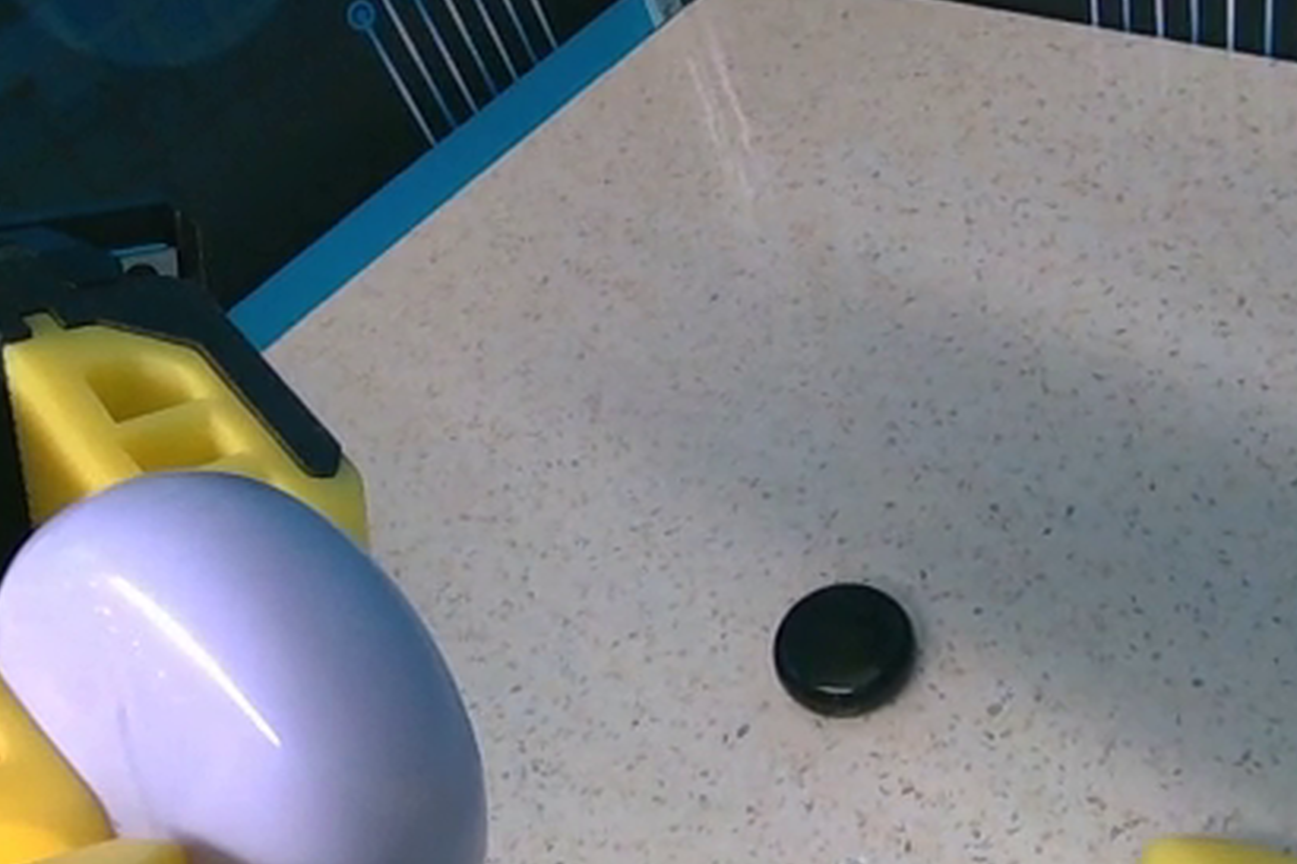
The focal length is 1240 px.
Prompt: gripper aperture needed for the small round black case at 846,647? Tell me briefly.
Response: The small round black case at 846,647: about 4.8 cm.

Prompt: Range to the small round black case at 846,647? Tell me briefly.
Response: About 41.9 cm.

